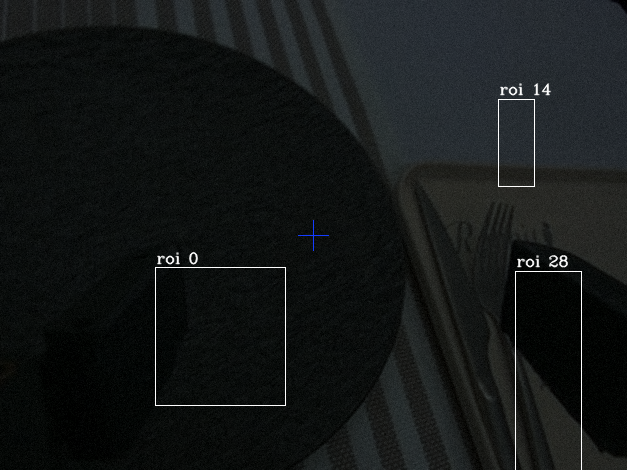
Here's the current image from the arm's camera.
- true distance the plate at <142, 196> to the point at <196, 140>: 0.042m
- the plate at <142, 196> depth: 0.185m
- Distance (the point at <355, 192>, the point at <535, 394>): 0.144m
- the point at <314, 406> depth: 0.160m
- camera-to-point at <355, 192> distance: 0.218m
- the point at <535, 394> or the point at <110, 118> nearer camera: the point at <110, 118>
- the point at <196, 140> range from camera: 0.208m
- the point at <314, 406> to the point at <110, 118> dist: 0.153m
